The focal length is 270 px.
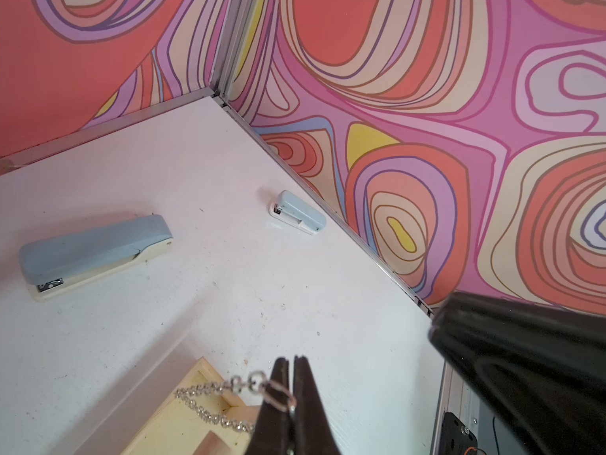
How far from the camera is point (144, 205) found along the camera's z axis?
1.247 feet

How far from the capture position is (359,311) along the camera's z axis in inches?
19.58

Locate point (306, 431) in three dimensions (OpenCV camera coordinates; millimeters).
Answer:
(1, 45, 63)

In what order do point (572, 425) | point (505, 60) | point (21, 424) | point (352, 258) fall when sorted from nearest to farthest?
point (572, 425) → point (21, 424) → point (505, 60) → point (352, 258)

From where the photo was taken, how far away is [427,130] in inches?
18.00

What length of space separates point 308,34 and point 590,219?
52.0 cm

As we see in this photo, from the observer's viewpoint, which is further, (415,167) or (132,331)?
(415,167)

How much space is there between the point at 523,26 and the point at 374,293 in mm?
427

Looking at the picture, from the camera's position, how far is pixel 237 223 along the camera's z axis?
448mm

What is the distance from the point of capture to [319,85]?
505 mm

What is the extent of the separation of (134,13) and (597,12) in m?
0.567

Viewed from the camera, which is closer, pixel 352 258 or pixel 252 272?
pixel 252 272

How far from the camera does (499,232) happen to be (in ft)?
1.604

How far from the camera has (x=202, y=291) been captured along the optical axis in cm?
37.0

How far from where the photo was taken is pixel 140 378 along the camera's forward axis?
11.56 inches

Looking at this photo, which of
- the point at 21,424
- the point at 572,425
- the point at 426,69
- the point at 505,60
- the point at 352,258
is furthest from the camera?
the point at 352,258

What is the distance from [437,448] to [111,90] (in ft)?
2.465

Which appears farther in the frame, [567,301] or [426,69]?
[567,301]

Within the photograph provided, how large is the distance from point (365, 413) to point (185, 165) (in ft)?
1.552

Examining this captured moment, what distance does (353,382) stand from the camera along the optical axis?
0.428m

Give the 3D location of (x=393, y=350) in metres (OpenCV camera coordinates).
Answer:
(0.163, 0.210, 0.497)

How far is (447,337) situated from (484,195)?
0.473 metres

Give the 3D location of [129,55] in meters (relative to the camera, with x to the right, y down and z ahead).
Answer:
(-0.266, -0.246, 0.387)
